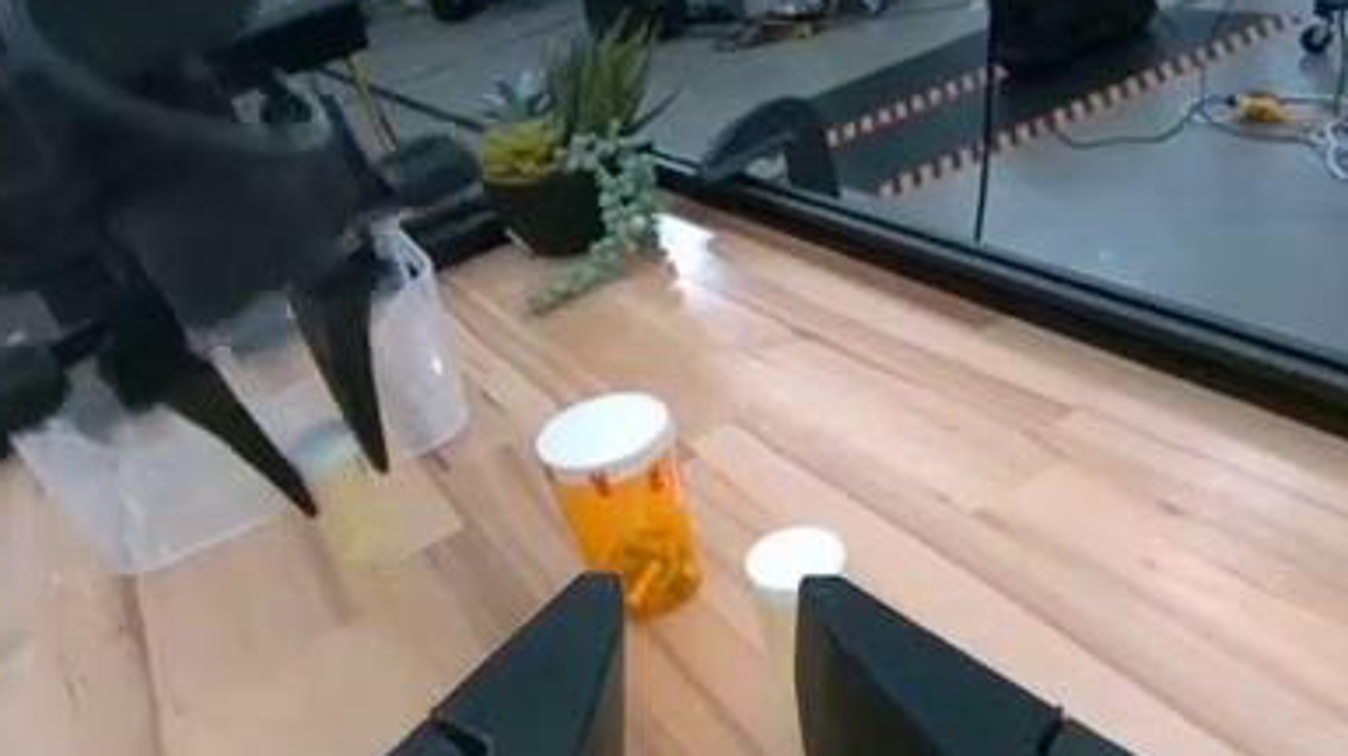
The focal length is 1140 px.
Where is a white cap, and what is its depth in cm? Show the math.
Location: (603, 435)
Opposite edges: (536, 445), (675, 427)
Size in pixels = √((675 − 536)² + (445 − 427)²) = 140 px
Physical size ≈ 4.8 cm
Depth = focal length × physical size ÷ size in pixels = 1140 × 4.8 ÷ 140 = 39.1 cm
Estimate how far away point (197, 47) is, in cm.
28.5
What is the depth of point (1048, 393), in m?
0.452
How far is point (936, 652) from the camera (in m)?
0.086
